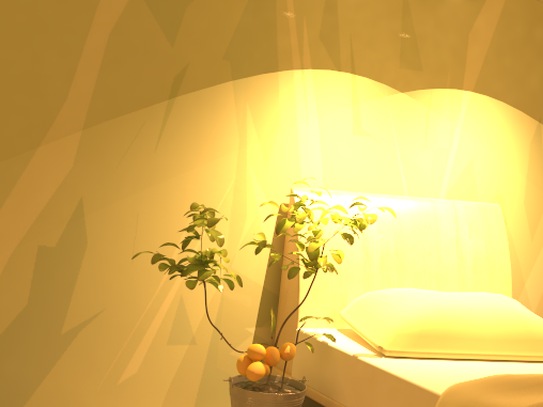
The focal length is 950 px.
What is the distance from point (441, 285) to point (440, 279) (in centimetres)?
3

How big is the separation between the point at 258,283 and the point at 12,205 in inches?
38.3

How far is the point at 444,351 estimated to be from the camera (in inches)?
125

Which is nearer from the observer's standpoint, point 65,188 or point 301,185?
point 65,188

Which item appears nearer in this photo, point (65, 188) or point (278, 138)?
point (65, 188)

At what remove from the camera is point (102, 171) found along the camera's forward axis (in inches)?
132

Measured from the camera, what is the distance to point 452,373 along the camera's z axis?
9.81ft

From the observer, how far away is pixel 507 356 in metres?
3.24

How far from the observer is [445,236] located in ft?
12.7

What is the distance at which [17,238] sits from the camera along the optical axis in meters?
3.25

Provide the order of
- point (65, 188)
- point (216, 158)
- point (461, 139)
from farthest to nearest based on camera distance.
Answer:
point (461, 139) > point (216, 158) > point (65, 188)

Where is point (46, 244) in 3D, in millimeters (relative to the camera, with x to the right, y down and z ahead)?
(-767, 137, 3294)

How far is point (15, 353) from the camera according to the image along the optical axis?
10.8 feet

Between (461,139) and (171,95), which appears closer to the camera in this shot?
(171,95)

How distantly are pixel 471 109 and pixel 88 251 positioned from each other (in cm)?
174

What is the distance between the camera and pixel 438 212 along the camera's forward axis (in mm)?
3898

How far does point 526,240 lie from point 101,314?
6.38 ft

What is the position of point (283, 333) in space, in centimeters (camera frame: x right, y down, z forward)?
(5, 49, 361)

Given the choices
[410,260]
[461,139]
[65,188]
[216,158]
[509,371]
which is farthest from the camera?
[461,139]

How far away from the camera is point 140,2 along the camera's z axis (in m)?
3.35

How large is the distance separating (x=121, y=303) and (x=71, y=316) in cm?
18

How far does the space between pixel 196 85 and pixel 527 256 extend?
69.2 inches

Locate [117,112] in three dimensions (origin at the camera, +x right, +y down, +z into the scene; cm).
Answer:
(-54, -32, 335)
